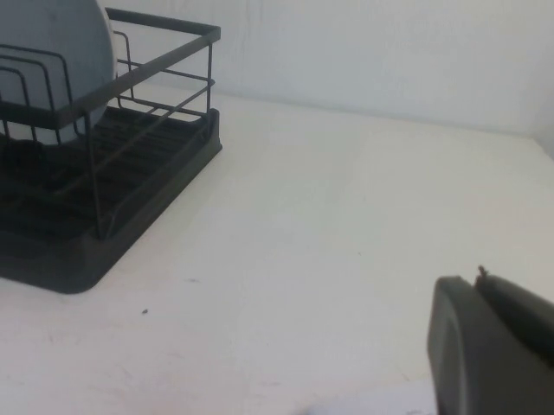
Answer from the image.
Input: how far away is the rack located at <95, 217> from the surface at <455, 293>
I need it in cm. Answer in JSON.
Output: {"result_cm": 29.6}
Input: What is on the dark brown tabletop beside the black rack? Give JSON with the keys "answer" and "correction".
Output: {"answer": null, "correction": "The surface beside the black rack is white or very pale, not dark brown. It is mostly bare, with a few small dark specks."}
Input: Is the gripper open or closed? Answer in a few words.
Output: Can't tell; it's only partly in view.
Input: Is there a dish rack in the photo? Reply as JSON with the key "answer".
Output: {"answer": "yes"}
